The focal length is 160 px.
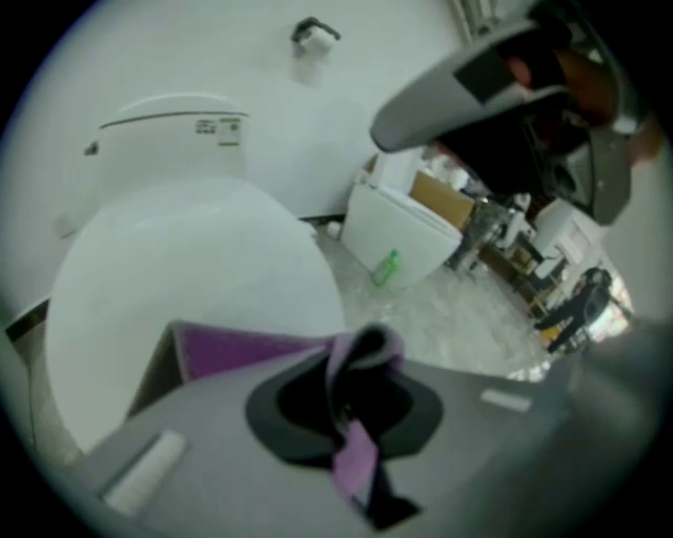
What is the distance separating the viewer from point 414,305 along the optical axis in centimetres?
88.0

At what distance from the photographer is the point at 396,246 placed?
78.3cm

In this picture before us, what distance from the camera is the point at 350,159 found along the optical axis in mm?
944

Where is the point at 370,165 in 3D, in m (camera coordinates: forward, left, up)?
(1.092, -0.260, 0.819)

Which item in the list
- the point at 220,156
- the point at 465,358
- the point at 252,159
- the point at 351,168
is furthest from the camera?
the point at 351,168

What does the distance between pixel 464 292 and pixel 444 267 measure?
313 millimetres

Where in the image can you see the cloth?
[242, 349]

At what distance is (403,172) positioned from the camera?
2.951 feet

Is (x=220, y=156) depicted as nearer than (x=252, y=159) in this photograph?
Yes

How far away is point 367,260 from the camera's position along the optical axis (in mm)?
944

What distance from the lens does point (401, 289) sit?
36.95 inches

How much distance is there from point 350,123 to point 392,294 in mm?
1056

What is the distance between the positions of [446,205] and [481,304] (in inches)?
41.05

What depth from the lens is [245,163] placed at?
12.83 inches

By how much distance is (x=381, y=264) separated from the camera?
86.6 centimetres

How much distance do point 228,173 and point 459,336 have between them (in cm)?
133.2

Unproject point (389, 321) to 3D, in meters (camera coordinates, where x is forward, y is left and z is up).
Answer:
(0.744, -0.260, -0.256)

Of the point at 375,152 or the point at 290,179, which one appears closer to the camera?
the point at 290,179
